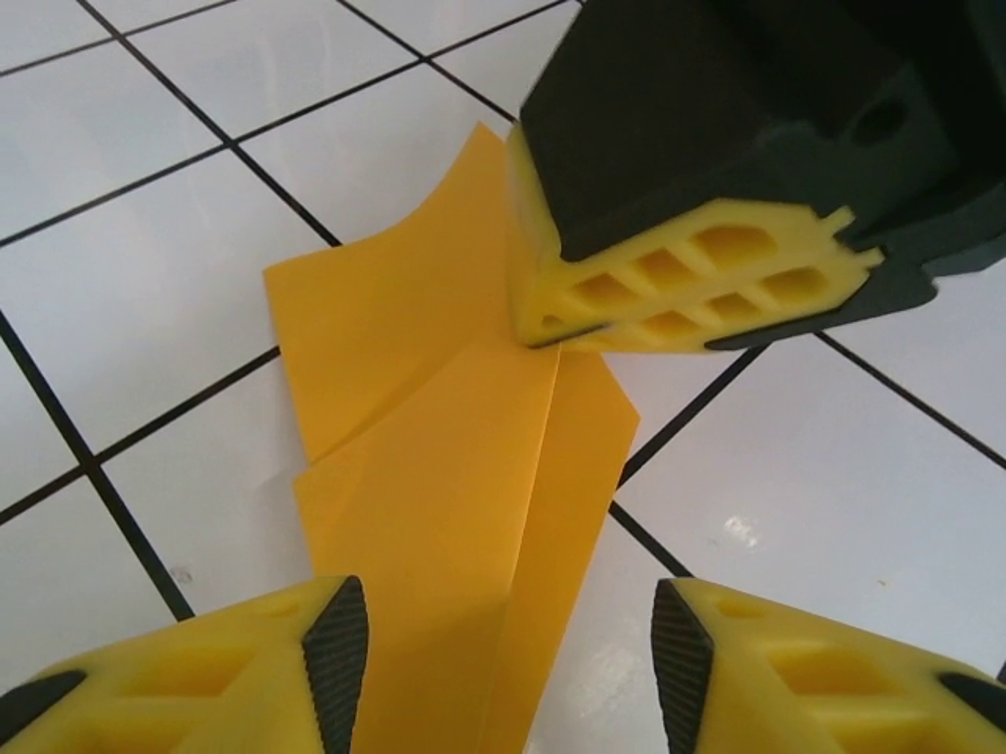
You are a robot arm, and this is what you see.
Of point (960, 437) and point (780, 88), point (780, 88) is higher.
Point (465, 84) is 0.0 centimeters above the floor.
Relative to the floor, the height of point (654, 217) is 10.3 centimeters.
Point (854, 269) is 9.6 centimeters above the floor.
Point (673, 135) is 11.2 centimeters above the floor.
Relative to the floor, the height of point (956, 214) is 10.9 centimeters.
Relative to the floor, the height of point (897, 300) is 8.8 centimeters.
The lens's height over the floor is 16.0 centimeters.
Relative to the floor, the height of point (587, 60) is 10.7 centimeters.
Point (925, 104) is 12.3 centimeters above the floor.
